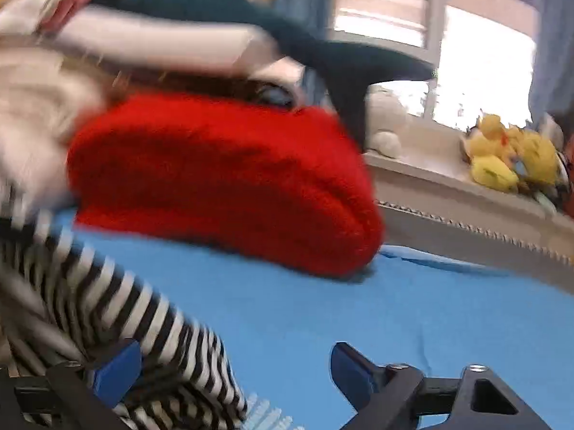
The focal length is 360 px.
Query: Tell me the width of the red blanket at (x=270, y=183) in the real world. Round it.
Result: 10 in
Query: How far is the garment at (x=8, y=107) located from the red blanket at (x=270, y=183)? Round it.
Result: 26 in
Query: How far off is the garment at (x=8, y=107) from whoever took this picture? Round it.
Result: 26 in
